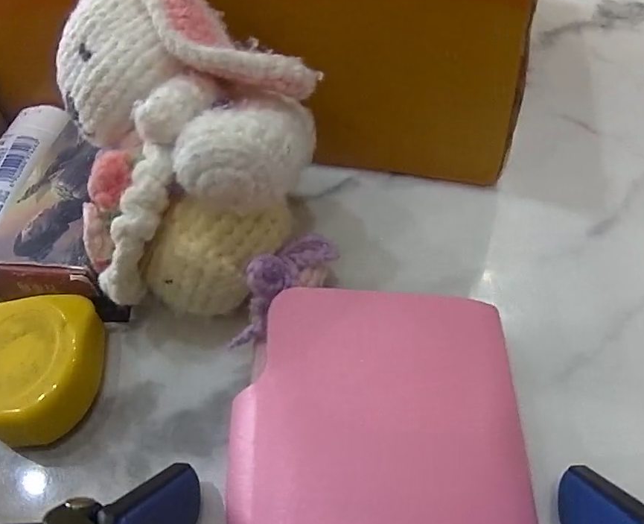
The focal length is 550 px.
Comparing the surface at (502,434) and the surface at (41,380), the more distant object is the surface at (41,380).
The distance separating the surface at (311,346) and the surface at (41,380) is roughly 86 mm.
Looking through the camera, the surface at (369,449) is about 117 mm away.
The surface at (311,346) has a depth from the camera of 141 mm.
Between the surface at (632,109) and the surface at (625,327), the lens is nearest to the surface at (625,327).
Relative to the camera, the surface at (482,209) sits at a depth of 209 mm.
